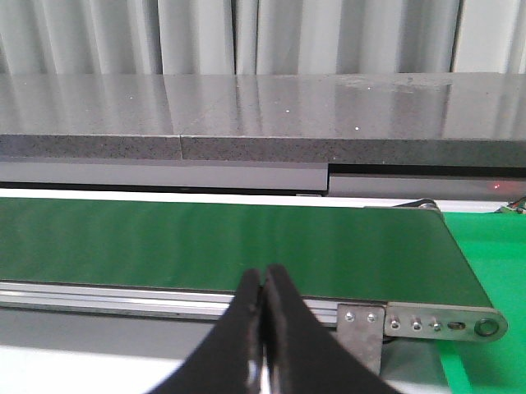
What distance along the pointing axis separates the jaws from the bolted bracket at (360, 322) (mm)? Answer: 146 millimeters
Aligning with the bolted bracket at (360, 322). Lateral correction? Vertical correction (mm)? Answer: 71 millimeters right and 127 millimeters down
